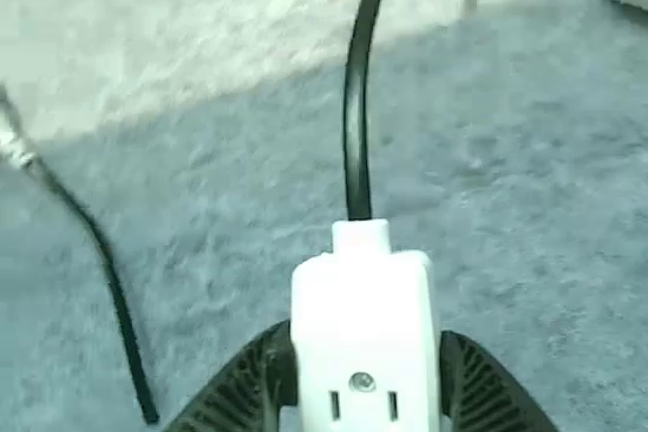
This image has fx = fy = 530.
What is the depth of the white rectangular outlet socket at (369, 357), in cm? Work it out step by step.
Real span ≈ 3.1 cm
Edges: (296, 357), (437, 357)
Span in the image = 437 - 296 = 141 px
Depth = focal length * real span / span in the image = 530 * 3.1 / 141 = 11.7 cm
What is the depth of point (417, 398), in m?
0.111
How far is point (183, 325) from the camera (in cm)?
22.0
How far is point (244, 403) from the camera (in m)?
0.102
